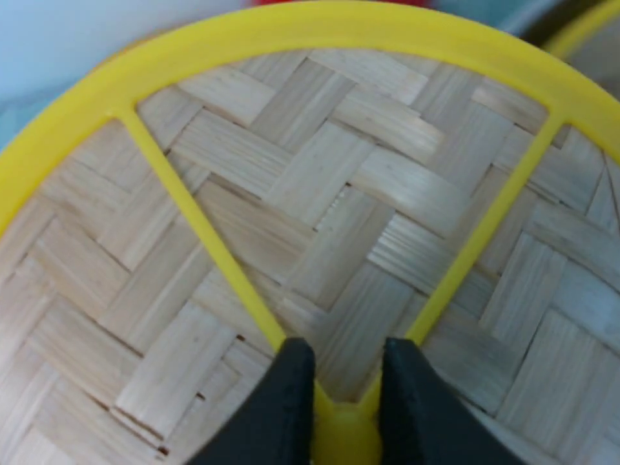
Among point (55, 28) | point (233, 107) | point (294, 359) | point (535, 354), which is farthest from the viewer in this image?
point (55, 28)

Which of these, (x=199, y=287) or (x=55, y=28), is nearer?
(x=199, y=287)

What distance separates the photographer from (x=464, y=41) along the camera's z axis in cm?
15.1

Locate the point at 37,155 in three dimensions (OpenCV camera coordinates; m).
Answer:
(-0.066, -0.019, 0.145)

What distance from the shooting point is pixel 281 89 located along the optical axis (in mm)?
150

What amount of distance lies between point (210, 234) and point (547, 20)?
0.205 metres

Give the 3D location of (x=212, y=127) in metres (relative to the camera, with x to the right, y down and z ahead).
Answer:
(-0.024, -0.026, 0.147)

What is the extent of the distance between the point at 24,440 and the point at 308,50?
0.113m

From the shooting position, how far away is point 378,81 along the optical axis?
15.0 cm

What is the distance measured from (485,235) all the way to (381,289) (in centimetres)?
2.9

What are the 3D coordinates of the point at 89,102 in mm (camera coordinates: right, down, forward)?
(-54, -32, 148)

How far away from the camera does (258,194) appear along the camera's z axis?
13.8 centimetres

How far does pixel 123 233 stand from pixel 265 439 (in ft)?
0.245

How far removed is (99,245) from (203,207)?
26 millimetres

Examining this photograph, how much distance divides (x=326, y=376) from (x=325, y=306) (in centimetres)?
1.5

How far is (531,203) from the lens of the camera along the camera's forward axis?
14.0cm

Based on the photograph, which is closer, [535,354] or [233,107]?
[535,354]

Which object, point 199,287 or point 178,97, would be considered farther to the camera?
point 178,97

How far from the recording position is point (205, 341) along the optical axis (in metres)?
0.127

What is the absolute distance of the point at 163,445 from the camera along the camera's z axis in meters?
0.122

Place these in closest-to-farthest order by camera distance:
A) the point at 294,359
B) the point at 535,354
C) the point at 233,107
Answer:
the point at 294,359 < the point at 535,354 < the point at 233,107

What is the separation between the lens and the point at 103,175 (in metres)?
0.143

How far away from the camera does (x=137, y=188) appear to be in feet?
0.462
